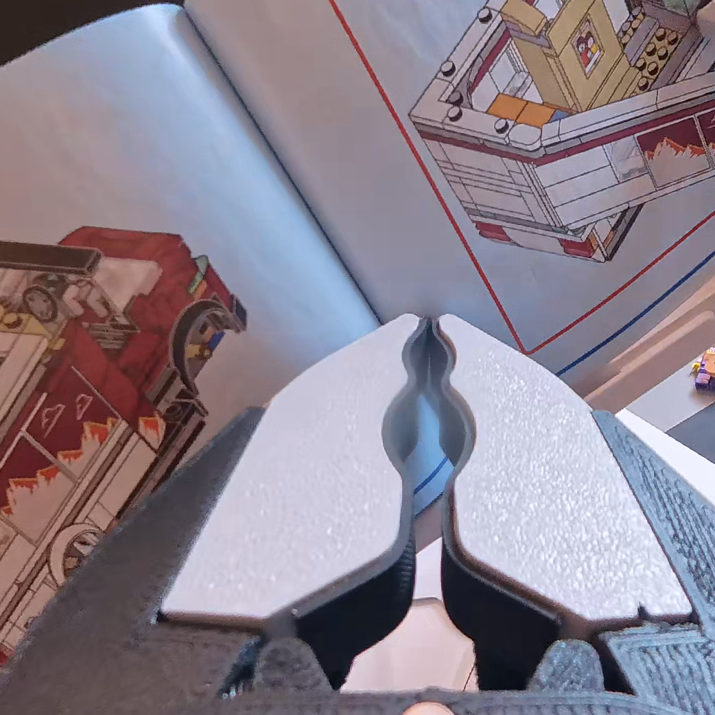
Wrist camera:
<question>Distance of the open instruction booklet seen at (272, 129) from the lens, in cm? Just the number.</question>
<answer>12.5</answer>
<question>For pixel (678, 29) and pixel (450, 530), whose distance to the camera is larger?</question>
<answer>pixel (678, 29)</answer>
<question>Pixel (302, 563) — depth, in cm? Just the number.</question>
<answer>7.1</answer>
